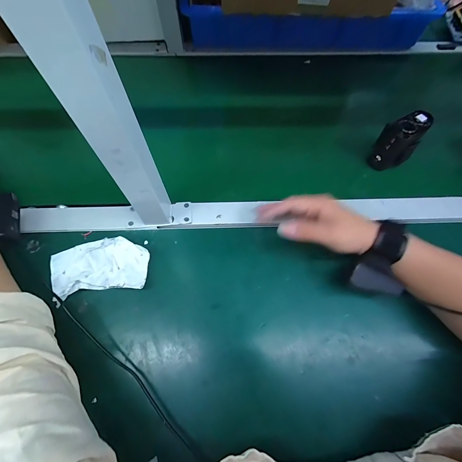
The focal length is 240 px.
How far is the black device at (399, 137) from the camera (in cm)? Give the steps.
Opposite edges: (419, 110), (377, 171)
Actual size ~ 12.3 cm
Apparent size = sqrt((419 - 377)**2 + (171 - 110)**2) = 74 px
Distance from the camera = focal length * actual size / apparent size = 240 * 12.3 / 74 = 39.9 cm
